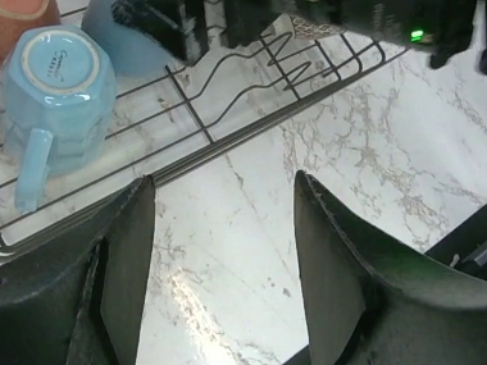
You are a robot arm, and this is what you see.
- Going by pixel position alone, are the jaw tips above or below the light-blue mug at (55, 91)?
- The jaw tips appear below the light-blue mug at (55, 91) in the frame.
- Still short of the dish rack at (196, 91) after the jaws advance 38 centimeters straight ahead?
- no
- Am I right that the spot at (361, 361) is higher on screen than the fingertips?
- No.
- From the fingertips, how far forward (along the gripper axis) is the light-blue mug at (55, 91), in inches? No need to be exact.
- I'd say 5 inches.
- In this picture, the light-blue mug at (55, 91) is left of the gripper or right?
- Looks like left.
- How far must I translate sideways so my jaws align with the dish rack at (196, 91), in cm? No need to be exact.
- It comes to 3 centimeters left.
